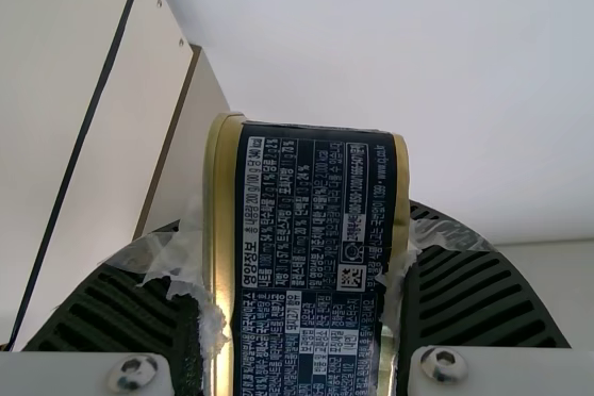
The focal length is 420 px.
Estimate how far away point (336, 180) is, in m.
0.098
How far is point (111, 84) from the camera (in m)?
0.632
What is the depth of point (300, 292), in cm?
10.1
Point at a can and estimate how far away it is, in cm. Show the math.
Pixel: (316, 283)
Edge pixels: (204, 280), (376, 280)
Size in the image = 376 − 204 = 172 px
Real size ≈ 4.1 cm
Depth = focal length × real size / size in the image = 420 × 4.1 / 172 = 10.0 cm
